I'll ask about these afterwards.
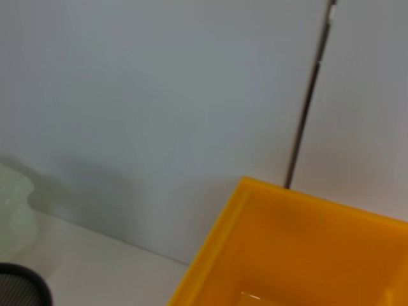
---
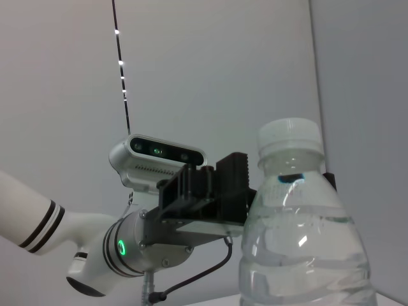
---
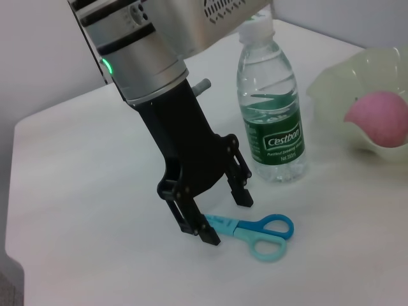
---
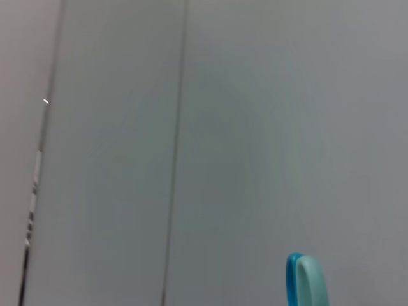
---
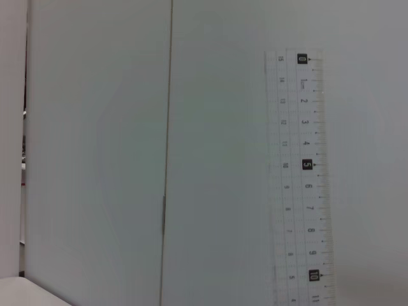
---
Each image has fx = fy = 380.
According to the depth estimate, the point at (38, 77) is 27.7 in from the camera.
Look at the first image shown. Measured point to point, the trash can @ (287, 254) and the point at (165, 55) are 7.4 in apart.
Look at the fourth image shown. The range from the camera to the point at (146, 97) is 22.4 in.
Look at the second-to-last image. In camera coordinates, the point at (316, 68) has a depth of 15.1 in.
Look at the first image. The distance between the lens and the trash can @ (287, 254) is 12.8 in.
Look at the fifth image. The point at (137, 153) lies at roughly 20.3 in from the camera.
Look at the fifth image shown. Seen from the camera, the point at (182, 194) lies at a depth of 18.1 in.
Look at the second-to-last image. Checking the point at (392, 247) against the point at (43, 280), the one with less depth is the point at (392, 247).
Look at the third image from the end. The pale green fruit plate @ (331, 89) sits 18.8 in from the camera.
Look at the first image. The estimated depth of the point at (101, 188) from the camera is 14.8 in.
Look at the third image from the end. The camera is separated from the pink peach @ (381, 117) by 15.5 in.
